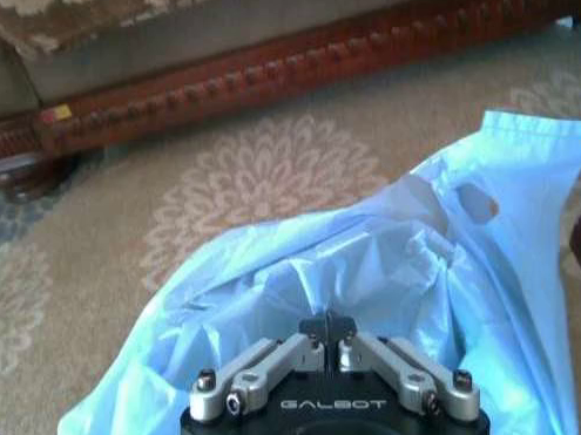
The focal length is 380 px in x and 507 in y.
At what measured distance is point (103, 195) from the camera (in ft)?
2.730

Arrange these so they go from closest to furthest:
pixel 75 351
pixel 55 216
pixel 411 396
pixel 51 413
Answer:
1. pixel 411 396
2. pixel 51 413
3. pixel 75 351
4. pixel 55 216

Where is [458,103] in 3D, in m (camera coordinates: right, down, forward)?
(0.336, -0.171, 0.746)

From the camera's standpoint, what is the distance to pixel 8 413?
571 mm

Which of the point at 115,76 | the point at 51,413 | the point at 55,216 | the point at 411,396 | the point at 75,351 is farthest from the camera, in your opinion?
the point at 55,216

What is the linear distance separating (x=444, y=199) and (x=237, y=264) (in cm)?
14.2

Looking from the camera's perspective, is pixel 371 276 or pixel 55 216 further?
pixel 55 216

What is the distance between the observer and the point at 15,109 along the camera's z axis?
2.437 ft

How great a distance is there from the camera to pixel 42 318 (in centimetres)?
66.3

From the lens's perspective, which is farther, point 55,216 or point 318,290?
point 55,216

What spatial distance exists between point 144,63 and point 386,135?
1.544ft

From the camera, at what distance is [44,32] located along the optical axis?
58.9 centimetres

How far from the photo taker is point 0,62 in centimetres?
68.9

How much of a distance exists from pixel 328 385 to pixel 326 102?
0.746m

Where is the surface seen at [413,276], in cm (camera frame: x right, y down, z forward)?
(7.3, 2.6, 22.4)

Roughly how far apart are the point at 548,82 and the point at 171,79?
2.401 feet

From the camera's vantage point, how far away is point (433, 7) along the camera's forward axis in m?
0.672

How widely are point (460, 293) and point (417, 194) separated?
0.072 meters

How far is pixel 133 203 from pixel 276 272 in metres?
0.648

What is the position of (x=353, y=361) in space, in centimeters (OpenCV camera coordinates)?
(2.6, 4.4, 15.4)

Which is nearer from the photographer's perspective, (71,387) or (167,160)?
(71,387)

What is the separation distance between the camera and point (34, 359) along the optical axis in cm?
61.7

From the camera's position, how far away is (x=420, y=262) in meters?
0.227
